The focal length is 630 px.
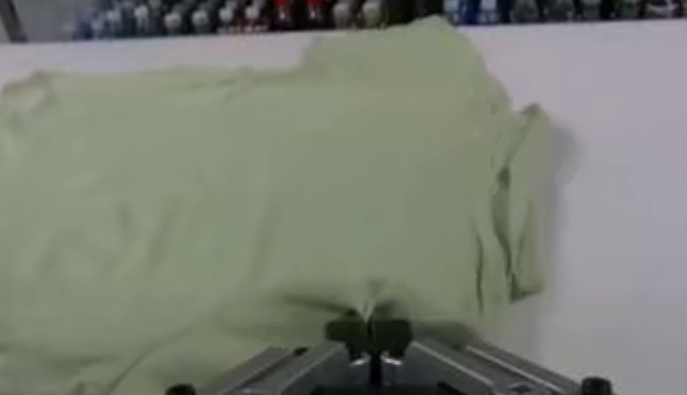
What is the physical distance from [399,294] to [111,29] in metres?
1.458

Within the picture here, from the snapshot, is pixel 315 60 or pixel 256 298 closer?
pixel 256 298

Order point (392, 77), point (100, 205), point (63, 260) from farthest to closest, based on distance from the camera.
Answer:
1. point (392, 77)
2. point (100, 205)
3. point (63, 260)

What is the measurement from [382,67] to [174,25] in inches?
42.67

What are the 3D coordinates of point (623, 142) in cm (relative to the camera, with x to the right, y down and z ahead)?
(21.8, -4.3, 48.8)

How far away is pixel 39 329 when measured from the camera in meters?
0.395

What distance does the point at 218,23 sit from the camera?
62.74 inches

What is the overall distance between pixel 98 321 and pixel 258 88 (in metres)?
0.316

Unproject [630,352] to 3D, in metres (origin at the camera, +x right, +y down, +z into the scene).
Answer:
(0.153, 0.082, 0.333)

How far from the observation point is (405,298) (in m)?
0.375

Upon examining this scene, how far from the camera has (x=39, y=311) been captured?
0.411 meters

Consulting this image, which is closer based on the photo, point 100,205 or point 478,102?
point 100,205

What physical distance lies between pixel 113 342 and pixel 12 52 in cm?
59.7

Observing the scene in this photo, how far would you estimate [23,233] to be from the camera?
0.482 meters

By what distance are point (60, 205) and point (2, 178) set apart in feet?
0.277

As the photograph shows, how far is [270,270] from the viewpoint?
41.8cm

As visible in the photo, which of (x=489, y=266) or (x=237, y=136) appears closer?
(x=489, y=266)

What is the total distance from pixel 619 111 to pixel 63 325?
452 millimetres

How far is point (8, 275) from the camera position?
44.5cm

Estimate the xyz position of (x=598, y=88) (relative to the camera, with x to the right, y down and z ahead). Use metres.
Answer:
(0.228, -0.097, 0.562)

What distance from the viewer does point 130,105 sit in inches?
25.13

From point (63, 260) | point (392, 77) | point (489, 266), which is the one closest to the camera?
point (489, 266)

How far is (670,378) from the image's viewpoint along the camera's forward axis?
317 millimetres
